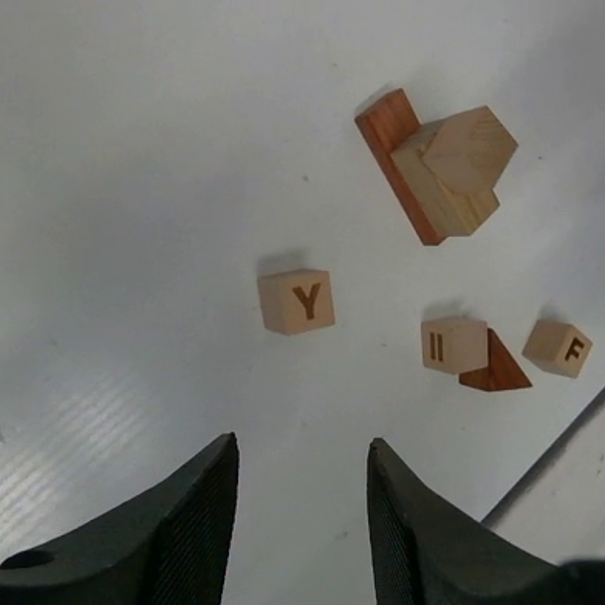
Which word, right or left, makes 'the reddish-brown wedge at column 499, row 372 is not to the ___ of the gripper' true from the camera's view? -> Left
To put the reddish-brown wedge at column 499, row 372 at the image centre by sliding the object itself, should it move left or right? -> Left
Which of the gripper's sides, left or right, faces away from the striped cube at column 454, row 344 from the wrist camera's view? -> Left
